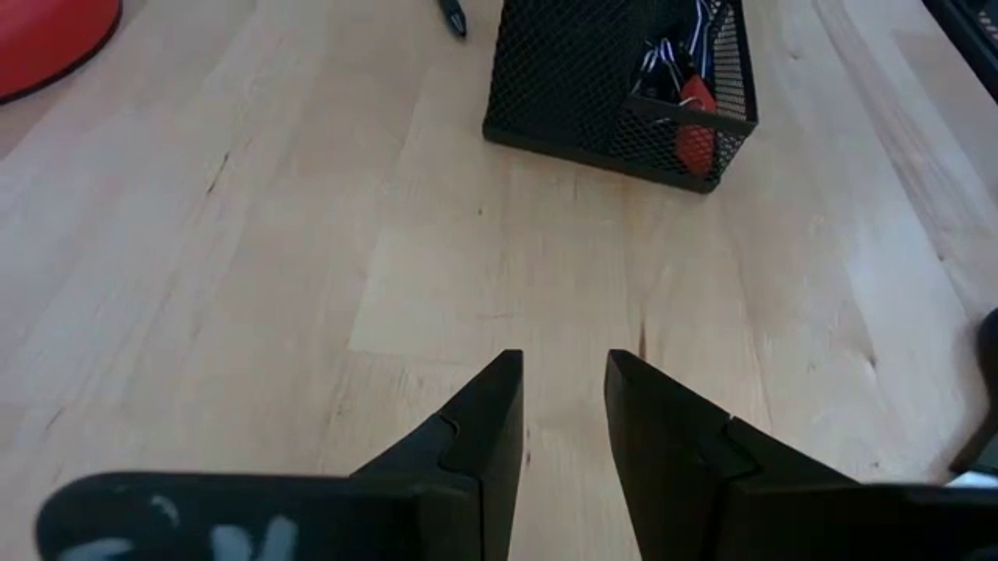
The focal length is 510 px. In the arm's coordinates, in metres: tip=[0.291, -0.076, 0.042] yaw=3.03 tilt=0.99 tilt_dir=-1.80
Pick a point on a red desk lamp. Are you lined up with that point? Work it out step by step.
Red desk lamp: at (56, 31)
Going straight down, the gripper lands at: (513, 442)
Offset right in the image ≈ -0.189 m
Offset up in the image ≈ 0.155 m
Image right, in the arm's axes = (cos(yaw), sin(yaw)) = (cos(3.03), sin(3.03)) = (-0.994, 0.111)
Image up, in the arm's axes = (-sin(yaw), cos(yaw)) = (-0.111, -0.994)
Move = offset right × image right + offset up × image up = -0.189 × (-0.994, 0.111) + 0.155 × (-0.111, -0.994) = (0.171, -0.175) m
New position = tip + move = (0.291, -0.076) + (0.171, -0.175) = (0.462, -0.251) m
Length of the move = √(0.171² + (-0.175)²) = 0.245 m
Lined up (within 0.02 m)? 0.245 ≥ 0.02, so no
